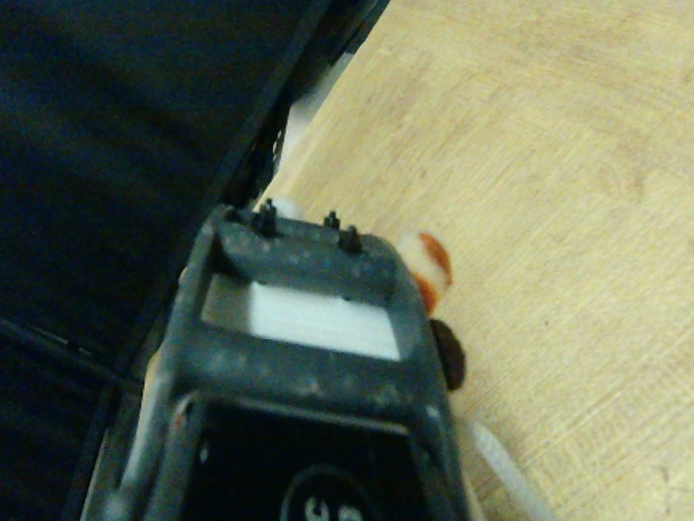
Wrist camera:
The surface at (485, 45) or the surface at (440, 217), which one's closer?
Answer: the surface at (440, 217)
How far back from the lens is the surface at (405, 98)?
Answer: approximately 0.475 metres
The surface at (116, 158) and the surface at (10, 24): which one is nearer to the camera?
Answer: the surface at (10, 24)
From the surface at (171, 90), how far is the surface at (405, 98)?
Answer: approximately 0.339 metres
distance camera the surface at (171, 90)
Answer: approximately 0.607 metres
The surface at (440, 217) is how far from the surface at (485, 45)?
Answer: approximately 0.170 metres
Tell me how far into the scene the surface at (455, 23) sits, measured from the camera.
Answer: approximately 0.468 metres
Please give distance of the surface at (455, 23) from the surface at (116, 158).
Answer: approximately 0.465 metres
